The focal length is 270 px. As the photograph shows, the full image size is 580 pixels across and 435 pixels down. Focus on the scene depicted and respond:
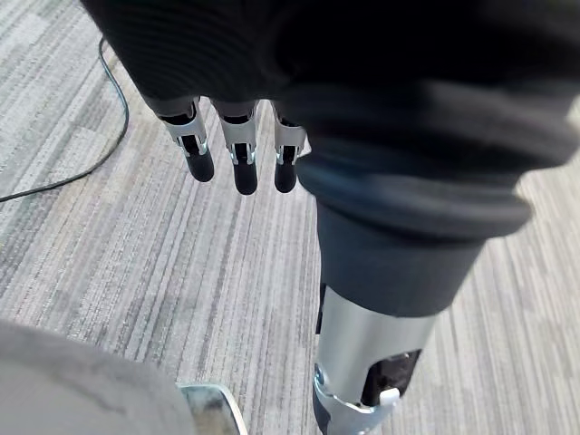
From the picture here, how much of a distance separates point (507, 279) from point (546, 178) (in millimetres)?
679

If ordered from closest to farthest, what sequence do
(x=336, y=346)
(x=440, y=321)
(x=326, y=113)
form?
(x=326, y=113) → (x=336, y=346) → (x=440, y=321)

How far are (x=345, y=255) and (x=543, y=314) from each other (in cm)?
100.1

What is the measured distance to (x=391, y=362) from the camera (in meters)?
0.073

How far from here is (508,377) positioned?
23.94 inches

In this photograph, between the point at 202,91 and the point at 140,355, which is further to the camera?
the point at 140,355

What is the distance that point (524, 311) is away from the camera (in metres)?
0.724

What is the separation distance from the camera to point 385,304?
0.207ft

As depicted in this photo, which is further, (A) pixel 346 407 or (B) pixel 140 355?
(B) pixel 140 355

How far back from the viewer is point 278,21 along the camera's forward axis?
5.2cm

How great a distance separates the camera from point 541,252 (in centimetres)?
88.2

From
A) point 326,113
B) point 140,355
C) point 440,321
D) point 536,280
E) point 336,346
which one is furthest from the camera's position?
point 536,280

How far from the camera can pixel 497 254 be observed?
76.2 cm

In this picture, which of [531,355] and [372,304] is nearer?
[372,304]

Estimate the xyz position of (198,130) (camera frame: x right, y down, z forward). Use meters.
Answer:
(-0.049, -0.047, 0.136)

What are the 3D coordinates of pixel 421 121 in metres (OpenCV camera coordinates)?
(0.021, -0.018, 0.047)

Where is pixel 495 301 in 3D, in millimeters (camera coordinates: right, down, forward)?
(492, 187, 684)

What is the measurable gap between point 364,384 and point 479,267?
30.45 inches

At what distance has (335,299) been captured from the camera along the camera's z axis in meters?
0.071

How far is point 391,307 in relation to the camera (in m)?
0.063

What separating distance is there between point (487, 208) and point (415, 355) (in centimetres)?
4.5

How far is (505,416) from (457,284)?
0.736m

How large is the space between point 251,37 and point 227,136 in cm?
10.2
